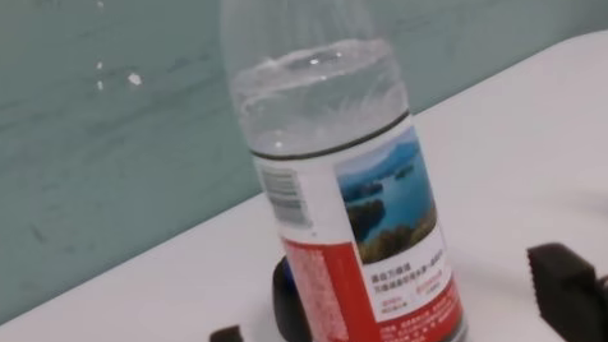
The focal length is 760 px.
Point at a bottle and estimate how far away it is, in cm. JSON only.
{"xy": [314, 77], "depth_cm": 26.5}
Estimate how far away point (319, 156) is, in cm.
27.3
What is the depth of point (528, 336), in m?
0.35
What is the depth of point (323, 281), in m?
0.29
